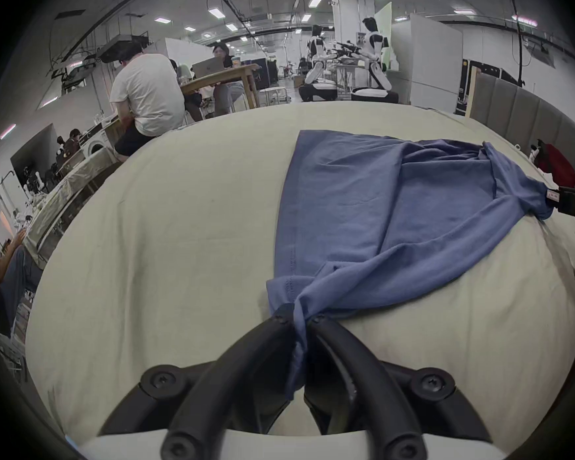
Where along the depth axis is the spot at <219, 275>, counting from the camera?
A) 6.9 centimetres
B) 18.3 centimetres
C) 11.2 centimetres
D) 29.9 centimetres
B

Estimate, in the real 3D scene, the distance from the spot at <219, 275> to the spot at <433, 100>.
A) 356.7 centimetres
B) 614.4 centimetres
A

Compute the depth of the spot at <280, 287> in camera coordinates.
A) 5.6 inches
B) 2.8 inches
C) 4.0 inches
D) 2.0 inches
A

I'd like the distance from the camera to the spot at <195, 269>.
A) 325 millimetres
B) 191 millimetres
B

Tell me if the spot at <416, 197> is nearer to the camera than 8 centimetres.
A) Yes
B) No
B

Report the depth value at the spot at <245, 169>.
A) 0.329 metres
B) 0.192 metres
A

